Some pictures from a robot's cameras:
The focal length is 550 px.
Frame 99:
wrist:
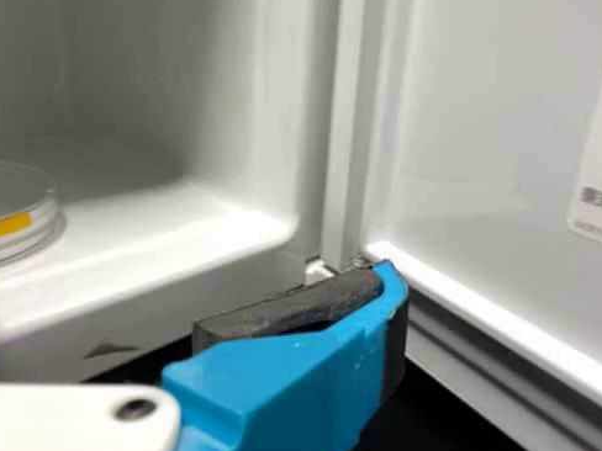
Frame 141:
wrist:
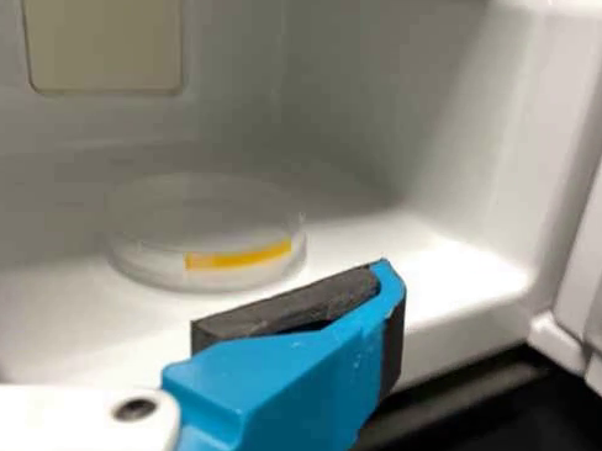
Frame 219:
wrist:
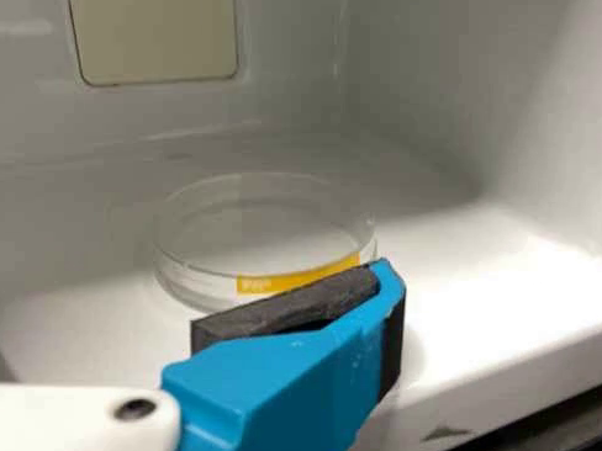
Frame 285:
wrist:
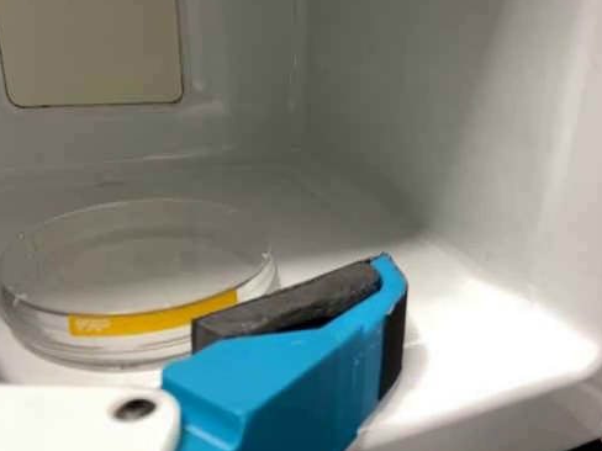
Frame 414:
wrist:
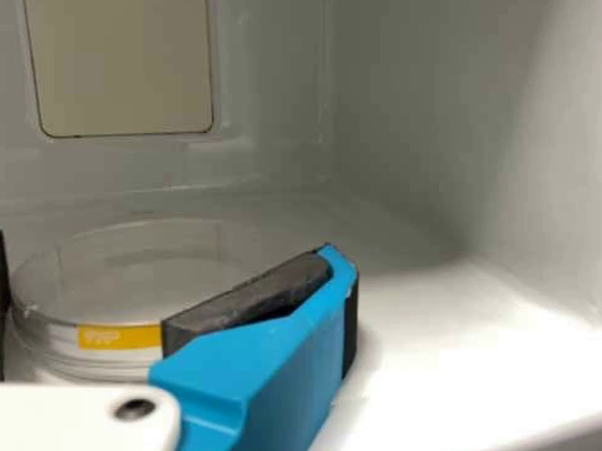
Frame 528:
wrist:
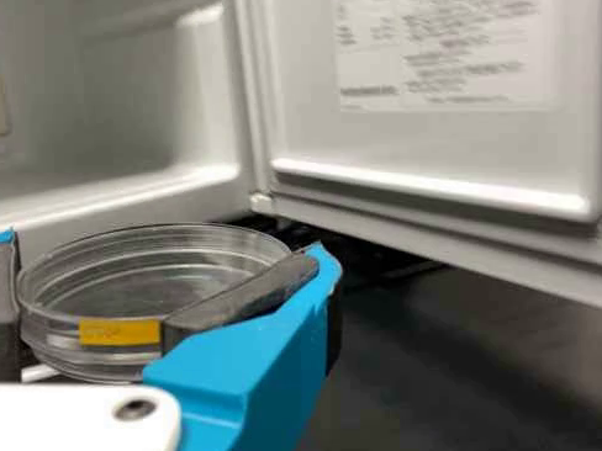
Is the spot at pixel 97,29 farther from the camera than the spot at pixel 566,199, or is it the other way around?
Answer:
the spot at pixel 97,29
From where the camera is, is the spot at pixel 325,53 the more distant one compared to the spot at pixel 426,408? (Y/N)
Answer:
Y
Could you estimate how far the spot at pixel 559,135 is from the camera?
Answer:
22.7cm
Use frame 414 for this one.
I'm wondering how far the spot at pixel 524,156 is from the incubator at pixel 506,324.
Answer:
6.3cm
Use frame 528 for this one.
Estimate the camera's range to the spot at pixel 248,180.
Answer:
47.4cm
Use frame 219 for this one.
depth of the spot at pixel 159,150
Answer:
37.3cm
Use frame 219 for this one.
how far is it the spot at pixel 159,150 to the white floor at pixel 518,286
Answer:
24.6cm
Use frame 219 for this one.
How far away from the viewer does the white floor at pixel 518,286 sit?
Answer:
22.8cm
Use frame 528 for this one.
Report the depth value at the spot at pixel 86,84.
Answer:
62.1cm
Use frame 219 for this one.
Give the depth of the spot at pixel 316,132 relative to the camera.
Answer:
41.1cm
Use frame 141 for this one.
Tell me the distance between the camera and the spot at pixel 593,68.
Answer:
22.4cm
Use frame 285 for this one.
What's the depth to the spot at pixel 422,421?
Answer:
15.6cm
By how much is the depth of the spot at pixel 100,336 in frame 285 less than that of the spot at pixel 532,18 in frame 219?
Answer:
8.3cm
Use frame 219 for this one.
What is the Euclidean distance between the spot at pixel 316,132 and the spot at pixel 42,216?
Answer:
20.1cm
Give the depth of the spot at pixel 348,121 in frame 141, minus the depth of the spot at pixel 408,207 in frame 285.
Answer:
10.5cm
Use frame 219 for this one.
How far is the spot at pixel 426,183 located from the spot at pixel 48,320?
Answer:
21.2cm
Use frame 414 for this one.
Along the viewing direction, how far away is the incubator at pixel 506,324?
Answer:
18.8cm
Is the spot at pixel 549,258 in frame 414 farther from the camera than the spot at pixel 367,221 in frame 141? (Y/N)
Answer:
N
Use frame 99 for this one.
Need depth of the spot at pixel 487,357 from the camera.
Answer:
20.1cm
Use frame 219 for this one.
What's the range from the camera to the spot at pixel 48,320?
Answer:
20.7cm
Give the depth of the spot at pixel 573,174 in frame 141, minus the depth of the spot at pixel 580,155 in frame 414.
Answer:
6.6cm
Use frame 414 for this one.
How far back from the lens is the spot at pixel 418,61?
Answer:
26.8cm
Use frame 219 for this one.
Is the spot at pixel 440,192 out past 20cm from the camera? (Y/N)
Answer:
Y
